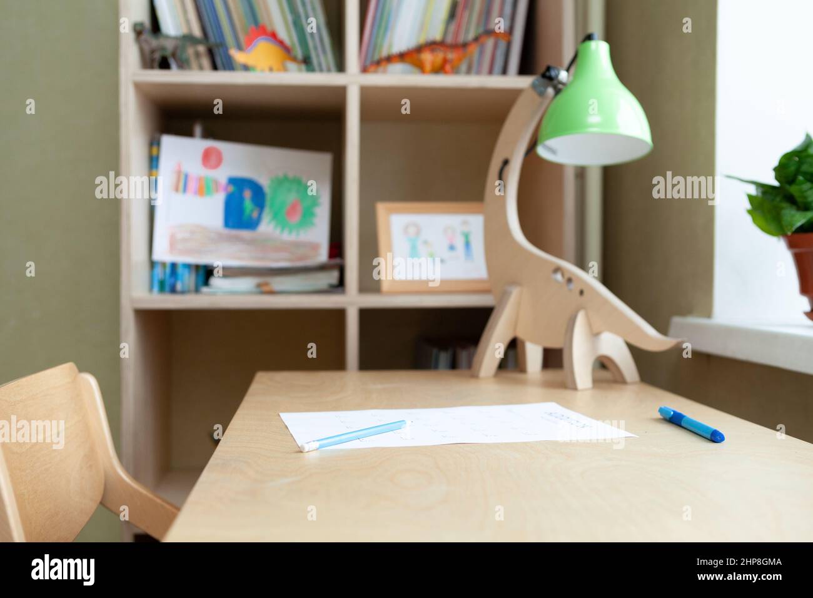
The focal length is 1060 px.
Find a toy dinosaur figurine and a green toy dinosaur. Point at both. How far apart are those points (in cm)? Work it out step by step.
Toy dinosaur figurine: at (438, 55), depth ≈ 172.9 cm
Green toy dinosaur: at (166, 46), depth ≈ 163.7 cm
Offset in the image plane ≈ 42.1 cm
Depth offset = 172.9 - 163.7 = 9.2 cm
Total distance = √(offset in the image plane² + depth offset²) = √(42.1² + 9.2²) = 43.1 cm
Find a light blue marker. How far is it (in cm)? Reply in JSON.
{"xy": [352, 436], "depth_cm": 111.8}
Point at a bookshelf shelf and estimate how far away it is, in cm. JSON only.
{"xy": [311, 302], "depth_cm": 162.0}
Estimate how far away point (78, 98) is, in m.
1.875
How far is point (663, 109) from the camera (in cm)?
161.8
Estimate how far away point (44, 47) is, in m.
1.866
